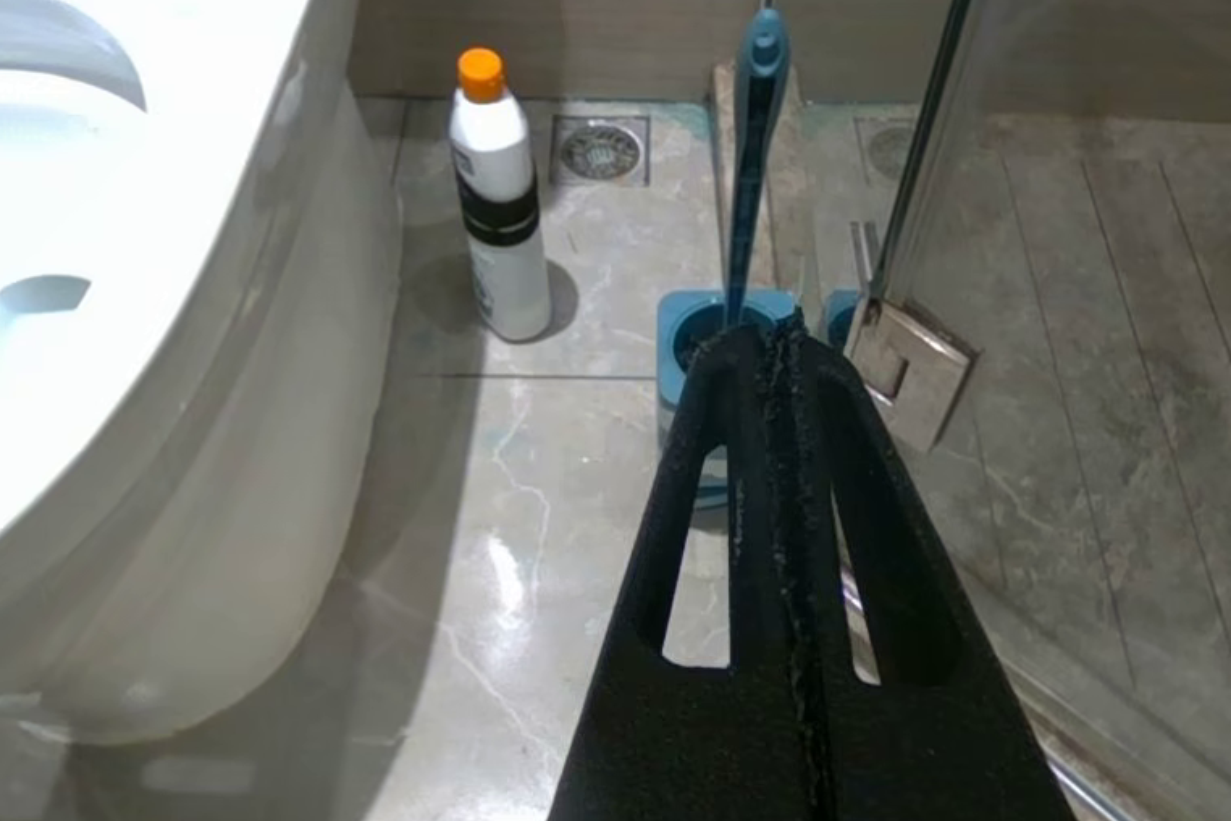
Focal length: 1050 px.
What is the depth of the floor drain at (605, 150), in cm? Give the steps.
Actual size ≈ 9.3 cm
Edge pixels: (555, 149), (643, 151)
Size in pixels = √((643 − 555)² + (151 − 149)²) = 88 px
Distance = focal length × actual size / size in pixels = 1050 × 9.3 / 88 = 111.0 cm
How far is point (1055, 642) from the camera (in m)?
0.67
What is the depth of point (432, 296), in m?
0.97
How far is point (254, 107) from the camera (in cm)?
51.8
